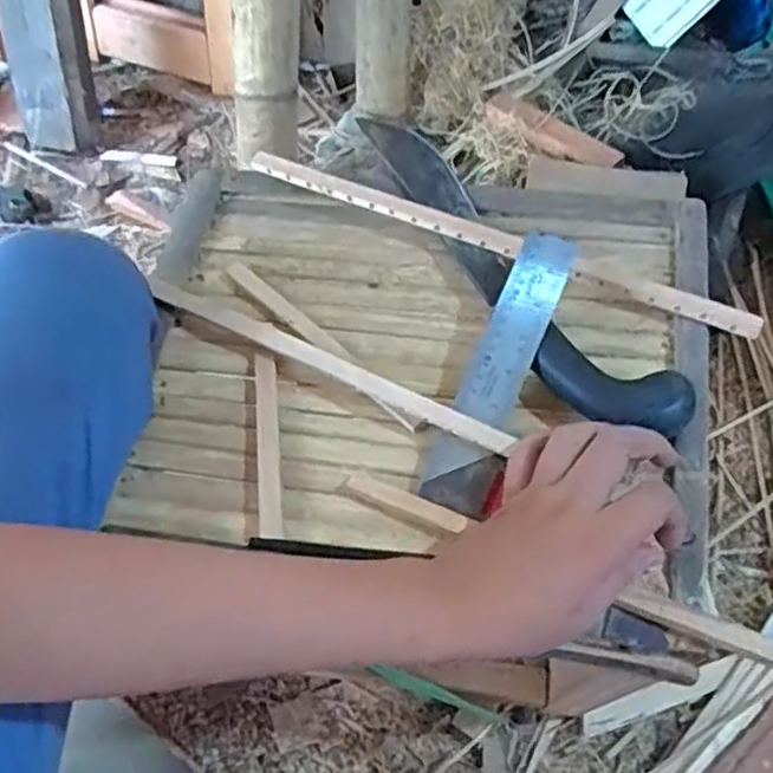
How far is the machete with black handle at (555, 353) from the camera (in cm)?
55.5
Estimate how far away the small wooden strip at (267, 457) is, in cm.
50.5
